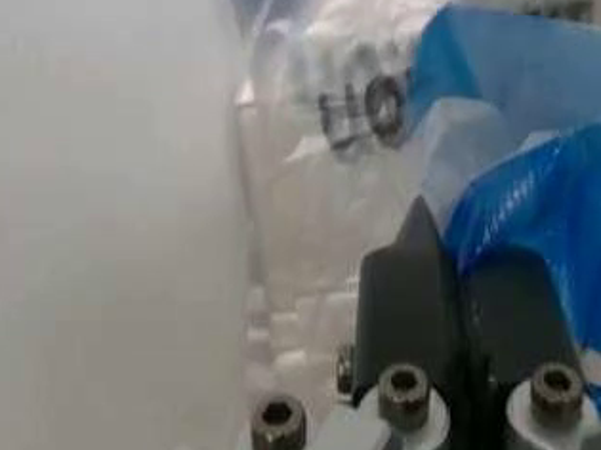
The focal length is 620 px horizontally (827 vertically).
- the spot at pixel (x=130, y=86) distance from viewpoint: 41 cm
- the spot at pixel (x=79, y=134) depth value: 42 cm
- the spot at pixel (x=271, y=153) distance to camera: 41 cm
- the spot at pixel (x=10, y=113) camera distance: 41 cm
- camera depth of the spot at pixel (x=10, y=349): 46 cm
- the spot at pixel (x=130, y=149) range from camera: 43 cm
